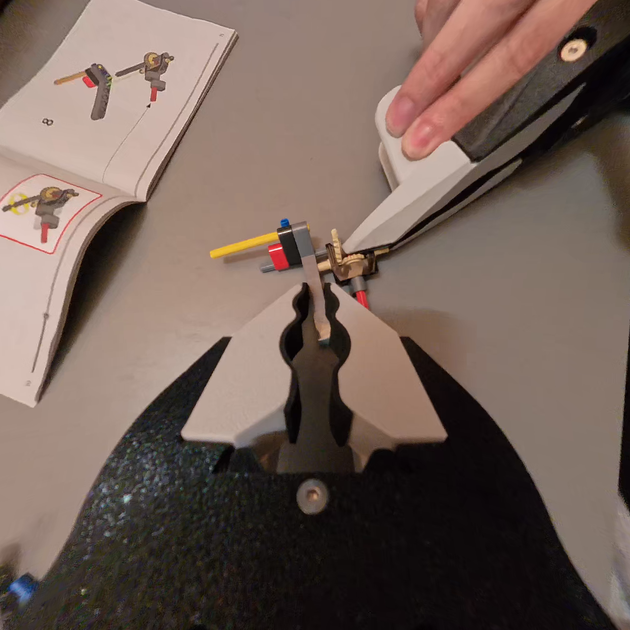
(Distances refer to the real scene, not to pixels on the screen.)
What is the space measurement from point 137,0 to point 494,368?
34.1 cm

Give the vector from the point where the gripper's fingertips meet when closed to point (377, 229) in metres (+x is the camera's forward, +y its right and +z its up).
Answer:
(-0.024, 0.030, 0.027)

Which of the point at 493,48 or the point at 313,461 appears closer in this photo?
the point at 493,48

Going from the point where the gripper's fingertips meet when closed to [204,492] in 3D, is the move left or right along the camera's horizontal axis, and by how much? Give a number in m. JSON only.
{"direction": "left", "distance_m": 0.021}

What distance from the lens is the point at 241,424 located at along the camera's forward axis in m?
0.067

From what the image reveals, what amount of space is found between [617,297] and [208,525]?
23.2cm

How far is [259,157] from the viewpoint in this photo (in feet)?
0.554

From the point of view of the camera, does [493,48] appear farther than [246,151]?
No

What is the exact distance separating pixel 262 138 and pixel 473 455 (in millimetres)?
197

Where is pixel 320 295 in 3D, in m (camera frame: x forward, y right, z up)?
(0.147, 0.003, 0.011)

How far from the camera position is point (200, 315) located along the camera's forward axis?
151mm

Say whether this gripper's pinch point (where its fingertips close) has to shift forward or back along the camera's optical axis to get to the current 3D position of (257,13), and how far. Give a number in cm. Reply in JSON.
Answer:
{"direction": "forward", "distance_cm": 3.6}

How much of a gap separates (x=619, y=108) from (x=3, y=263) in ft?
1.267

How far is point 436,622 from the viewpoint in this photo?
1.46 inches

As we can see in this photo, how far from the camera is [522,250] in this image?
16.2 cm

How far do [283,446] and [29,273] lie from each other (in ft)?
0.514

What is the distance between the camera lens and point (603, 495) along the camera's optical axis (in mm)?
138

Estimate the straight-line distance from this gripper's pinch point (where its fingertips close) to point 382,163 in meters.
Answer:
0.085

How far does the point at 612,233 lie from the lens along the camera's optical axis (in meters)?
0.164

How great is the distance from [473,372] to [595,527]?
0.310ft

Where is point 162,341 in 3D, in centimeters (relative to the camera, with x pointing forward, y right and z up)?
(14.8, -8.5, -1.5)

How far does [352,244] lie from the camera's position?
0.454ft

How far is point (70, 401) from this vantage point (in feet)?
0.462

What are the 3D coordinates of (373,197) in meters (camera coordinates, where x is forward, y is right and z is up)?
(0.166, 0.037, 0.074)

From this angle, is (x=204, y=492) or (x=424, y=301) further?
(x=424, y=301)

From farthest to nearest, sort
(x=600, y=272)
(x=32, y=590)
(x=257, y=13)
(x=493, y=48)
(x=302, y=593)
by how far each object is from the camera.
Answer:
(x=257, y=13) → (x=600, y=272) → (x=32, y=590) → (x=493, y=48) → (x=302, y=593)

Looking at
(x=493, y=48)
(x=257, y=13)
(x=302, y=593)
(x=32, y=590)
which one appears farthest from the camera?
(x=257, y=13)
